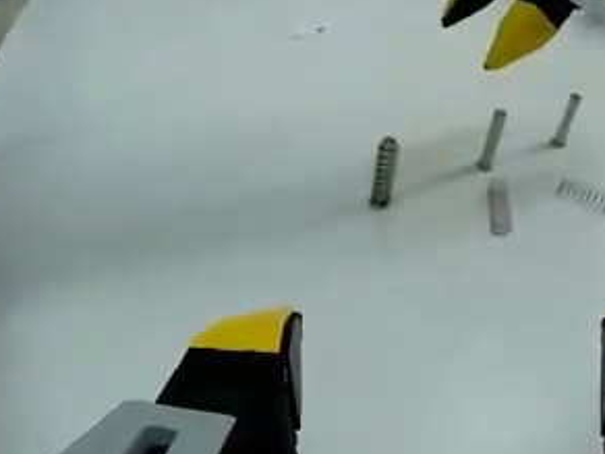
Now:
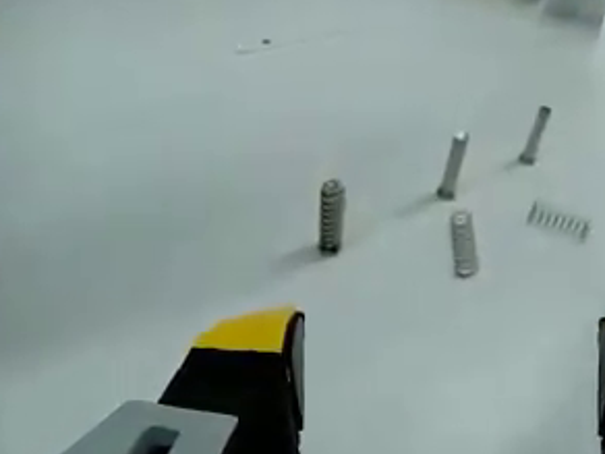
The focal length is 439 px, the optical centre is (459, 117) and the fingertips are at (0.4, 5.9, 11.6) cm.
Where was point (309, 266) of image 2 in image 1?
[358, 218]
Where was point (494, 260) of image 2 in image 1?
[526, 224]
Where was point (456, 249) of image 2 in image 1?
[493, 211]
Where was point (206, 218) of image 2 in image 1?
[262, 173]
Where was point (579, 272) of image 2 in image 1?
[602, 244]
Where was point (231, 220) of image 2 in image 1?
[286, 176]
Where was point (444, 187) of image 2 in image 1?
[482, 160]
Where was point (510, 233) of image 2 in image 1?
[541, 202]
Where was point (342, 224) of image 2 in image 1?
[393, 180]
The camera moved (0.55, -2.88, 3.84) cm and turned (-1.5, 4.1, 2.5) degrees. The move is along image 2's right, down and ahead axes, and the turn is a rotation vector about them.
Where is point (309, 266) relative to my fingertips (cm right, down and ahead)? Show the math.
In image 1: (358, 218)
Lens distortion: too large to triangulate
Depth by eye: about 26.2 cm
Right of the camera: about -9.7 cm
Down from the camera: about 9.7 cm
Offset = (right, down, depth) - fingertips = (-9.7, 9.7, 26.2) - (0.4, 5.9, 11.6) = (-10.1, 3.8, 14.6) cm
Between the fingers? no
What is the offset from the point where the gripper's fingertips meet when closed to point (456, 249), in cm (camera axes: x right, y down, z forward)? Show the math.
In image 1: (493, 211)
Lens distortion: small
Without the rotation = (493, 211) rotated by (1.5, -4.1, -2.5) degrees = (465, 198)
Shift in y = 198 - 249 = -51 px
Pixels from centre = 198 - 117 = 81 px
Depth = (focal length * move down - pixels from centre * move ahead) / shift = (439 * (-2.88) - 81 * 3.84) / (-51) = (-1264.32 - 311.04) / (-51) = -1575.36 / (-51) = 30.9 cm
Right of the camera: about -0.2 cm
Down from the camera: about 9.6 cm
Offset = (right, down, depth) - fingertips = (-0.2, 9.6, 30.9) - (0.4, 5.9, 11.6) = (-0.6, 3.7, 19.3) cm
Between the fingers? no
